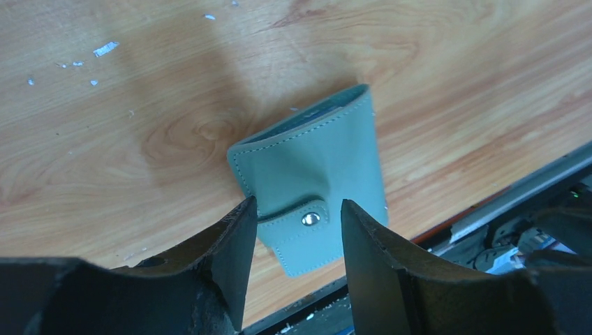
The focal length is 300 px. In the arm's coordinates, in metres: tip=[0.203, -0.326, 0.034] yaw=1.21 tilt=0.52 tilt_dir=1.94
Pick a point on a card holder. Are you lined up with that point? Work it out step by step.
Card holder: pixel (305, 164)
Going straight down, the gripper lands at: (295, 200)
Gap right in the image ≈ 0.004 m
Gap up in the image ≈ 0.021 m
Image right, in the arm's axes = (cos(yaw), sin(yaw)) = (cos(1.21), sin(1.21)) = (0.353, 0.936)
Image up, in the arm's axes = (-sin(yaw), cos(yaw)) = (-0.936, 0.353)
Move = gap right · image right + gap up · image up = 0.004 · (0.353, 0.936) + 0.021 · (-0.936, 0.353) = (-0.018, 0.011) m
Target = tip + move = (0.203, -0.326) + (-0.018, 0.011) = (0.185, -0.315) m
Length of the move = √((-0.018)² + 0.011²) = 0.021 m
Lined up (within 0.02 m)? 0.021 ≥ 0.02, so no
